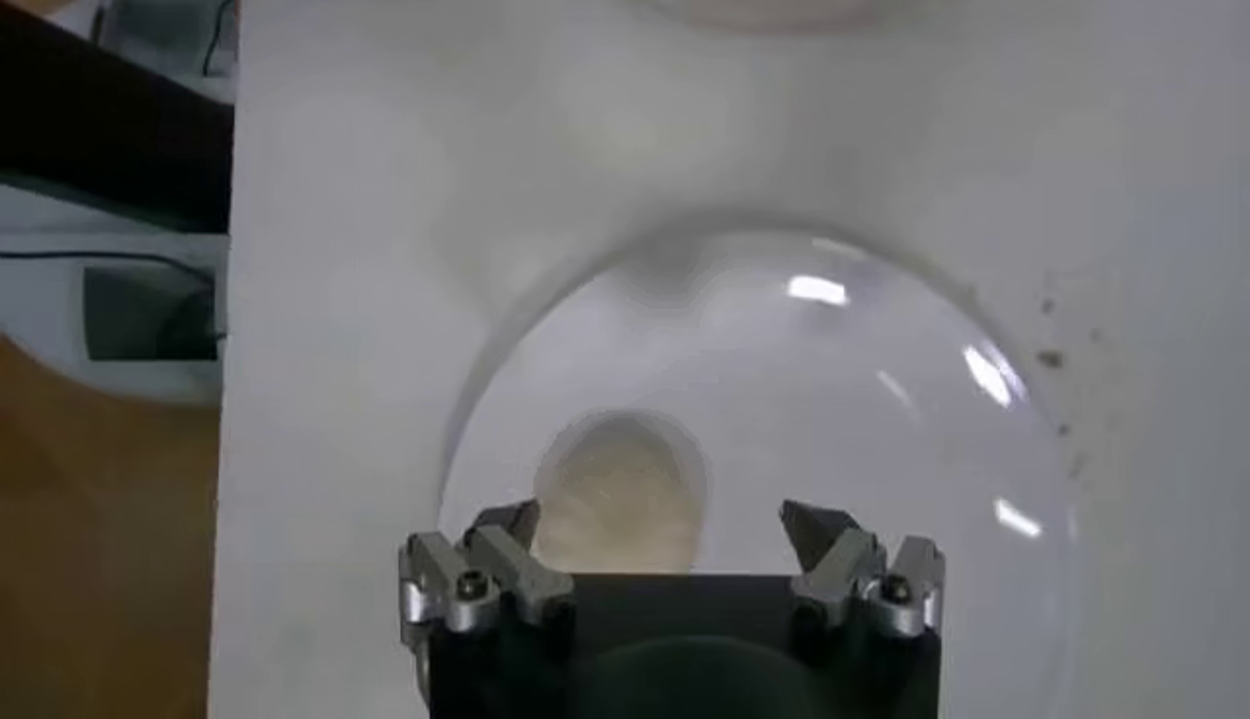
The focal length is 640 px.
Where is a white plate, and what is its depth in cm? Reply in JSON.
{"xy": [844, 393], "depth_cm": 33.8}
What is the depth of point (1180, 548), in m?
0.343
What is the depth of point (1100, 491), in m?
0.344
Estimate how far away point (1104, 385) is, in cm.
34.9
